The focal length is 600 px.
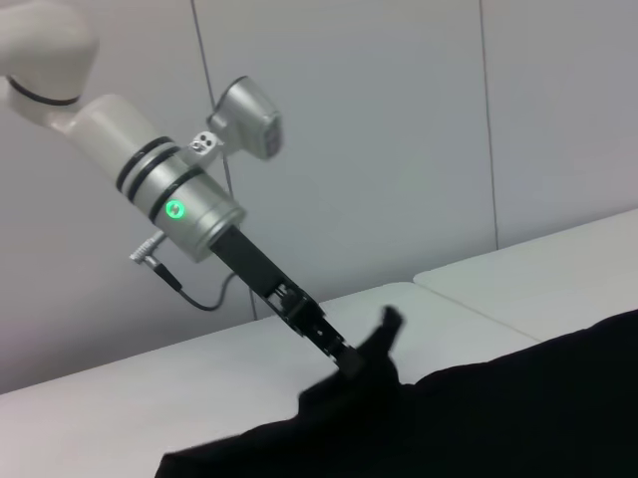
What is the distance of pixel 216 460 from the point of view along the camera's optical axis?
1.562 ft

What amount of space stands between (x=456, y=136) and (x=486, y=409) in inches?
19.25

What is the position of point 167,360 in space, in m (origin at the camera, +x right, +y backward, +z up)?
(-0.182, -0.705, -0.140)

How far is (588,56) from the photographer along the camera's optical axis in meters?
0.910

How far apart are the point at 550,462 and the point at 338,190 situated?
0.502 meters

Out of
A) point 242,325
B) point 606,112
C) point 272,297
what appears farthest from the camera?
point 606,112

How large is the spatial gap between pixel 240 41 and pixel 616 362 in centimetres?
55.6

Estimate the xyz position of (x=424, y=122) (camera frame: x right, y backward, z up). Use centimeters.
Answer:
(14.1, -86.2, 16.8)

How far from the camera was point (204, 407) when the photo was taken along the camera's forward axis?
1.914 ft

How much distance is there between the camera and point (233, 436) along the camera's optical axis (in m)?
0.520

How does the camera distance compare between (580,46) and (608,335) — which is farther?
(580,46)

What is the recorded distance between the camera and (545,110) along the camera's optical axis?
0.914 metres

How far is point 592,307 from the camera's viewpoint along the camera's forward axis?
26.08 inches

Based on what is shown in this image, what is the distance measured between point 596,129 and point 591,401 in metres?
0.590

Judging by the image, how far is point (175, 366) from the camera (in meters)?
0.686

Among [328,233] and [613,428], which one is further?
[328,233]

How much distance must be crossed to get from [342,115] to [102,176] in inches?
12.62

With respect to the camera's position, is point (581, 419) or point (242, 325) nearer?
point (581, 419)

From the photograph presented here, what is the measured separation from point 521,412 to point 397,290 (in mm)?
343

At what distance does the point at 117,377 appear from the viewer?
683 millimetres

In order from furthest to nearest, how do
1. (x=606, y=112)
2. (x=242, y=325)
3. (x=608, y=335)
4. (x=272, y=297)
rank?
(x=606, y=112) > (x=242, y=325) > (x=608, y=335) > (x=272, y=297)

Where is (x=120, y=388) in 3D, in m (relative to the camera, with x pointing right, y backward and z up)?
(-0.219, -0.652, -0.159)

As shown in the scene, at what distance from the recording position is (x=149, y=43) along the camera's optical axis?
0.732 m
